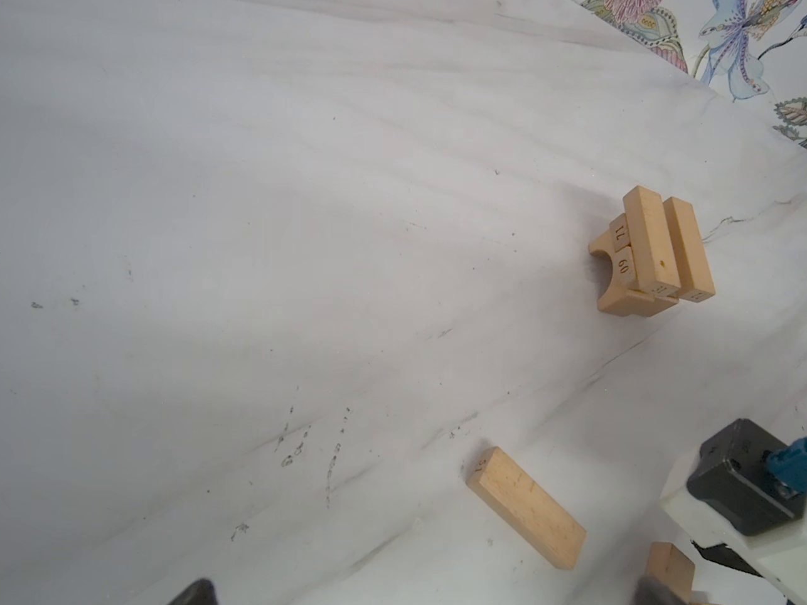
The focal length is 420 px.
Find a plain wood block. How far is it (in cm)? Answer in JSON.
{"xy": [656, 270], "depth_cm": 28.8}
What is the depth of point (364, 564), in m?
0.210
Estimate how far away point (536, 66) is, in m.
0.413
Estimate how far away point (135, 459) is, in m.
0.183
